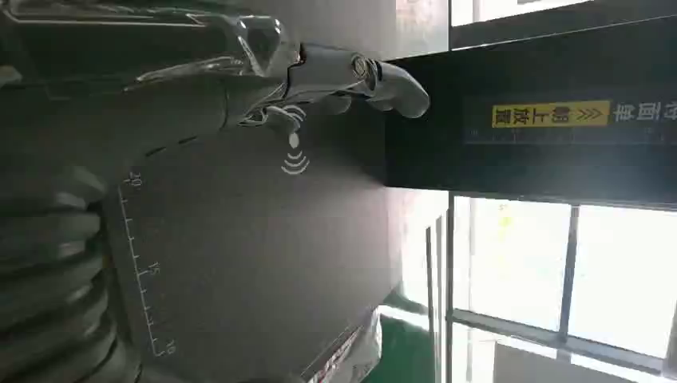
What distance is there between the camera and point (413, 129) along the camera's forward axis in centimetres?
45.7

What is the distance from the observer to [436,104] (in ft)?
1.414
